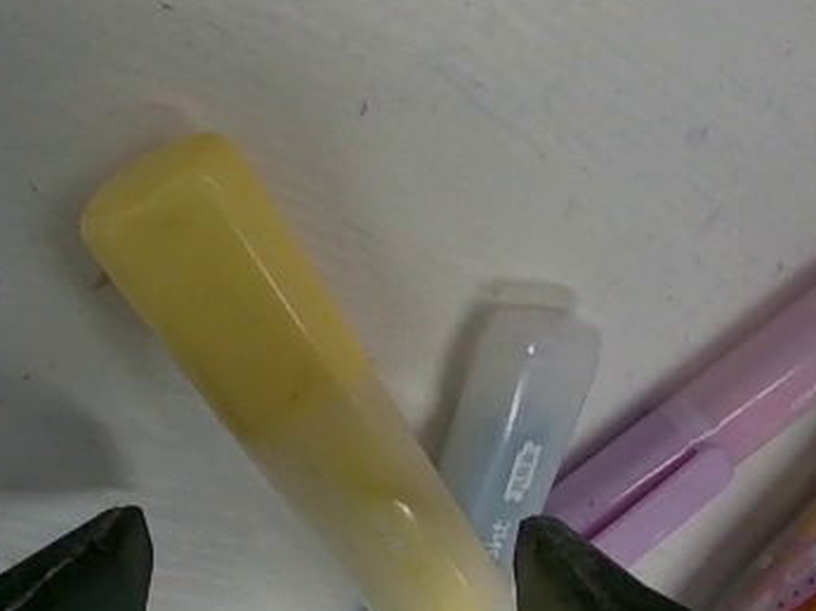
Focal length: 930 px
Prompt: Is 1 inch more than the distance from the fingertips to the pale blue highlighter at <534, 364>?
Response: no

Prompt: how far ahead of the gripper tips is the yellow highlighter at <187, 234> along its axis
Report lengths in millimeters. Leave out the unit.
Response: 13

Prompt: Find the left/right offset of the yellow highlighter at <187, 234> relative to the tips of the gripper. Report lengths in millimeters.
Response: 17 to the left

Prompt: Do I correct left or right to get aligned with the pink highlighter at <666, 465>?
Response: right

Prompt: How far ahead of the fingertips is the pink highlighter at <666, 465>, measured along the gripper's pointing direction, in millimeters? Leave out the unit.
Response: 33

